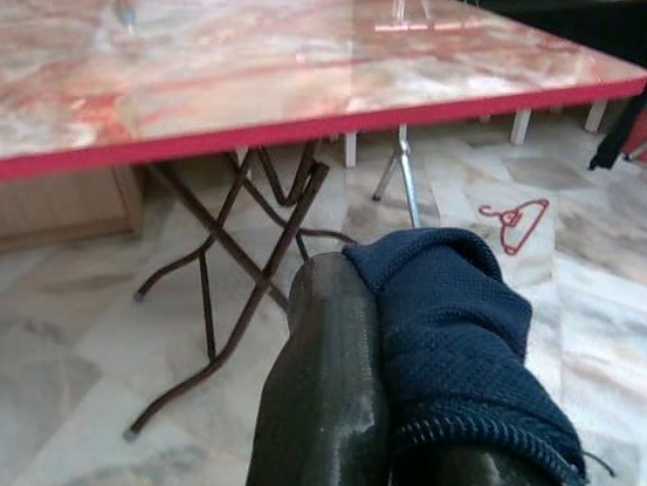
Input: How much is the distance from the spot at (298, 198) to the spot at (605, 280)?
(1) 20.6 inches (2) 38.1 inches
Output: 2
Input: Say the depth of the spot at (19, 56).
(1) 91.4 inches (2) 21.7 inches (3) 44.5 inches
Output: 2
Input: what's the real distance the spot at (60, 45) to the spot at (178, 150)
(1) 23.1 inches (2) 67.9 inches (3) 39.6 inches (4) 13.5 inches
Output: 4
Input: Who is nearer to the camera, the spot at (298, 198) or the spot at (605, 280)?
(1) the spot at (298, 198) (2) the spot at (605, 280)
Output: 1
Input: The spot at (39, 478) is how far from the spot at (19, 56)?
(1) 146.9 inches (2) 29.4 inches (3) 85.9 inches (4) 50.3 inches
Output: 2
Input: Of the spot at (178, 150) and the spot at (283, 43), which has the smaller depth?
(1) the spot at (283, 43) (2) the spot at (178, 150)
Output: 2
